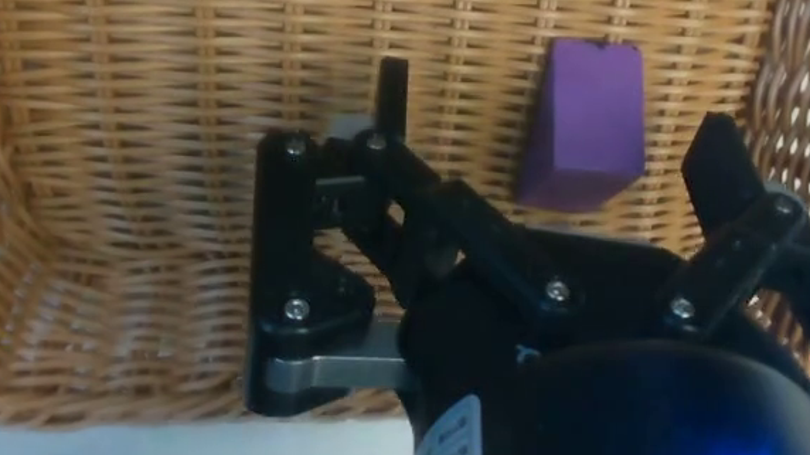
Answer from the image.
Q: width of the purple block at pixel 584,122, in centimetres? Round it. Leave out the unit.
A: 4
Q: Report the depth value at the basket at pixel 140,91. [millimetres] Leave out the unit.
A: 268
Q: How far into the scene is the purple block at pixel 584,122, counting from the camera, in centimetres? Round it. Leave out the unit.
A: 27
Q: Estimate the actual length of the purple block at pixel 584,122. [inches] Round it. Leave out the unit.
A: 2
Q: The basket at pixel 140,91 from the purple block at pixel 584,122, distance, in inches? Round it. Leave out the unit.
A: 5
